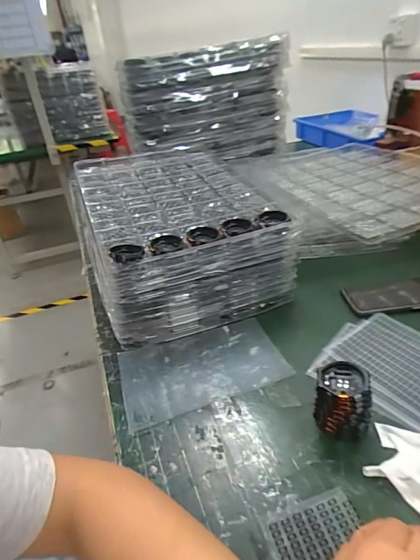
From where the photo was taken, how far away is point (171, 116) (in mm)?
975

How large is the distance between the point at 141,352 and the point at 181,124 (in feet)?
2.282

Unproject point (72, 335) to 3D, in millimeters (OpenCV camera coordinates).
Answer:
(-651, 265, 1740)

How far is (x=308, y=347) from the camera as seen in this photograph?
0.526 m

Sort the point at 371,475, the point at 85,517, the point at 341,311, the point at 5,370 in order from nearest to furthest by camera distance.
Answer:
the point at 85,517, the point at 371,475, the point at 341,311, the point at 5,370

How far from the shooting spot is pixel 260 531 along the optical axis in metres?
0.342

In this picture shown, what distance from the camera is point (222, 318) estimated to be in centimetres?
58.3

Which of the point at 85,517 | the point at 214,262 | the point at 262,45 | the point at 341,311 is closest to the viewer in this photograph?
the point at 85,517

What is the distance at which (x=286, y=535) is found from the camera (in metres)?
0.336

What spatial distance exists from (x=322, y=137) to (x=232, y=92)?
0.473 metres

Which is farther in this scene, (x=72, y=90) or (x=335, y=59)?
(x=72, y=90)

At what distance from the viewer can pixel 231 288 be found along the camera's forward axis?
22.28 inches

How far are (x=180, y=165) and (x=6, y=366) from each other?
1342 millimetres

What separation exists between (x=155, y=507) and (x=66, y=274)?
7.248 feet

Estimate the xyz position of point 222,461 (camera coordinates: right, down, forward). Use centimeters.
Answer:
(1.3, 19.6, 39.7)

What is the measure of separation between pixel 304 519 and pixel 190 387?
200 millimetres

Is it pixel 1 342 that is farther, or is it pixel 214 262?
pixel 1 342

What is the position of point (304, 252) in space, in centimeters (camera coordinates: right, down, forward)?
(19.1, -5.6, 74.2)

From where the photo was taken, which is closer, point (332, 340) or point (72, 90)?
point (332, 340)

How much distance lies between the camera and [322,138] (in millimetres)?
1309

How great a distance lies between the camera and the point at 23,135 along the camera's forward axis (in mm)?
1856

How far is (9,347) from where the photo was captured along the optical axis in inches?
67.76

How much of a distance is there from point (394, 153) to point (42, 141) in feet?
5.470
